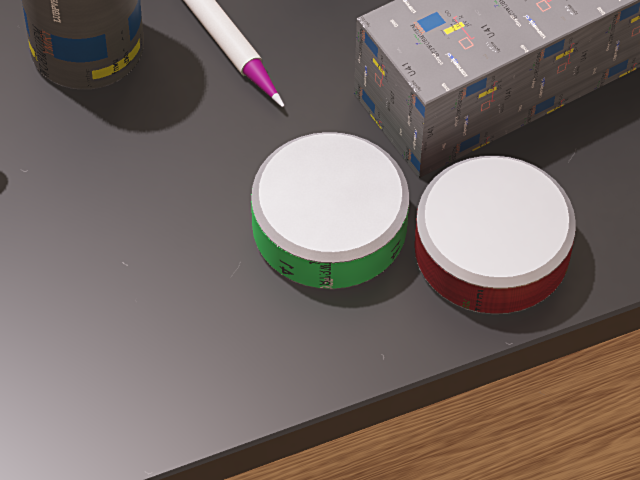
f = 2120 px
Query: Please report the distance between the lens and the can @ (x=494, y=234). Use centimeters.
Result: About 112.7 centimeters.
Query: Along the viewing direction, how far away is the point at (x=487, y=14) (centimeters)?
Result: About 116.4 centimeters.
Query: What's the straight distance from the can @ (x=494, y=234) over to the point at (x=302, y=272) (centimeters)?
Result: About 10.4 centimeters.
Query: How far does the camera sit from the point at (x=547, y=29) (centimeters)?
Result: About 115.9 centimeters.
